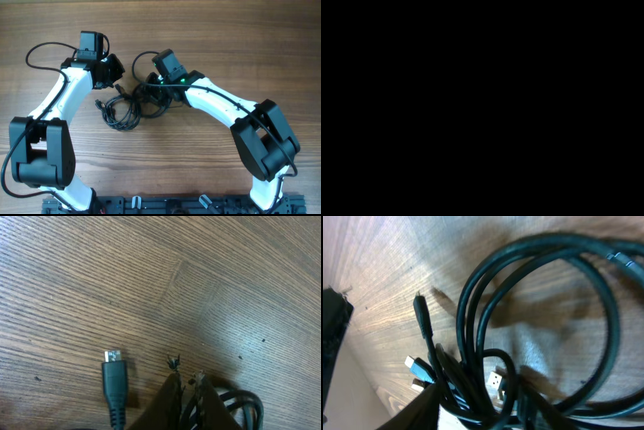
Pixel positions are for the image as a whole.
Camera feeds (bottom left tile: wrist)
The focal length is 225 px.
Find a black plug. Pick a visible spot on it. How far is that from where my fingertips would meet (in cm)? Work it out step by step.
Where the fingertips would meet: at (188, 385), depth: about 9.5 cm
Black plug: at (113, 378), depth: about 15.2 cm
Forward = object depth - fingertip depth = 15.2 - 9.5 = 5.7 cm
Right of the fingertips: about -5.2 cm
Down from the fingertips: about 1.5 cm
Straight-line distance = sqrt(forward^2 + right^2 + down^2) = sqrt(5.7^2 + (-5.2)^2 + 1.5^2) = 7.9 cm
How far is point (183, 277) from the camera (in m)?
0.167
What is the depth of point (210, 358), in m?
0.191
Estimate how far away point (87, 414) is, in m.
0.156
